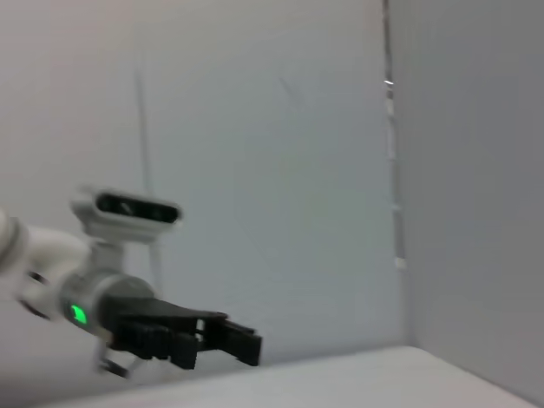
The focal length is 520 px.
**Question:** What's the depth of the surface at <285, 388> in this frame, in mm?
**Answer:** Roughly 758 mm from the viewpoint.

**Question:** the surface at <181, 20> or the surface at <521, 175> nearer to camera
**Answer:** The surface at <521, 175> is the nearer one.

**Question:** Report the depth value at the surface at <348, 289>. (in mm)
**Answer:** The surface at <348, 289> sits about 921 mm away.

